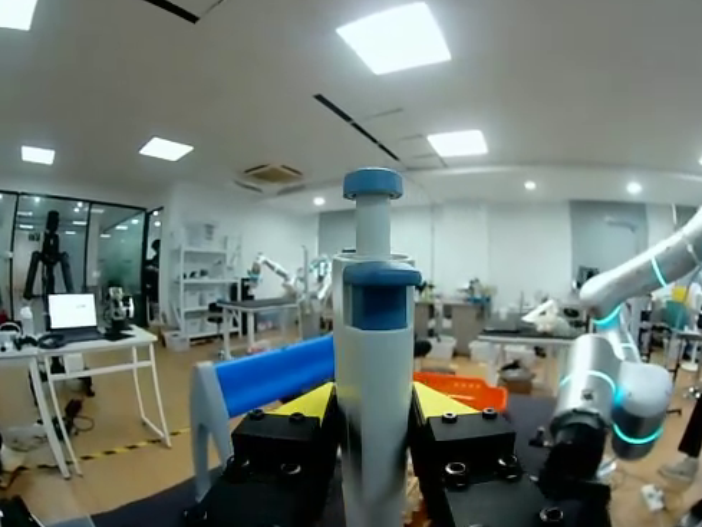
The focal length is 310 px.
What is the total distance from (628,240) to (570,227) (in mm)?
1228

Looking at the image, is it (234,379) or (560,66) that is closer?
(234,379)

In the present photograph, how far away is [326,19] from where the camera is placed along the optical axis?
4.689ft

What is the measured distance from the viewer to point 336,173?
4.412m

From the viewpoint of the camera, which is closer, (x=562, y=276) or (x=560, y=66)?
(x=560, y=66)

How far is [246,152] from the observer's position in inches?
138.82

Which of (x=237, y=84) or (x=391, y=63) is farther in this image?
(x=237, y=84)

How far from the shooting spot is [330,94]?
2331mm

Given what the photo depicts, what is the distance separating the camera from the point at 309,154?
369.0 centimetres

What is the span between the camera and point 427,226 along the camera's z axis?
221.23 inches

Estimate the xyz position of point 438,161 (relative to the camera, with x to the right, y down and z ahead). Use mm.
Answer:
(1151, -1369, 3795)

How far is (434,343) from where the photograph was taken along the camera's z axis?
3.657 m

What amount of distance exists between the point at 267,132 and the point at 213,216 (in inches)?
94.23

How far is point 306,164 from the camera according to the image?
13.287 ft

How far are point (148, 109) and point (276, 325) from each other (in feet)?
14.784

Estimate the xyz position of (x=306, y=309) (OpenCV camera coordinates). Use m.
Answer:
(-0.478, 0.490, 3.220)

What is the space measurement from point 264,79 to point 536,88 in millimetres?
2192

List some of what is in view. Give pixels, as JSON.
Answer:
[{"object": "pipette", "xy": [375, 328]}]
